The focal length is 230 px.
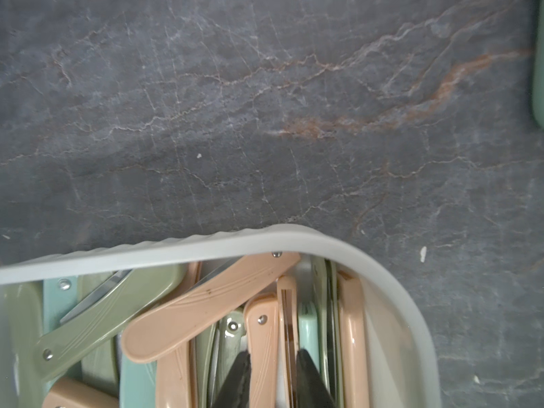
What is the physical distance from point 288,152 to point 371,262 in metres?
0.081

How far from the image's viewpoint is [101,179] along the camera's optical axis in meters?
0.148

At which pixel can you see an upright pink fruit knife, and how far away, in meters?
[262,339], 0.128 meters

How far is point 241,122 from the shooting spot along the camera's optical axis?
0.135 metres

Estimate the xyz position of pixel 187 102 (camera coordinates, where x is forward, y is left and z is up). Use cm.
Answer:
(13.7, 5.0, 5.6)

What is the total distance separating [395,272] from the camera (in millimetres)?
137

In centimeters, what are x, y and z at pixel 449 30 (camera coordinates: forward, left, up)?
(11.8, -9.3, 8.4)

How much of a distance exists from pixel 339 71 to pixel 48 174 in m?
0.193

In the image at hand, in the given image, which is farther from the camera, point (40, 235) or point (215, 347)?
point (40, 235)

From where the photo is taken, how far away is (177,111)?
13.8 centimetres

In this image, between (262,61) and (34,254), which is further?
(34,254)

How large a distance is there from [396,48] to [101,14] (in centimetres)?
17.0

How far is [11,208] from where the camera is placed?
15.7cm

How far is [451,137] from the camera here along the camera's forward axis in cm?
12.5

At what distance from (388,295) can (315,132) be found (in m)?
0.089

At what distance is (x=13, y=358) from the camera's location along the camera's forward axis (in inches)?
5.74

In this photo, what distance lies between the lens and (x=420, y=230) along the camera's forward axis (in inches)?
5.21
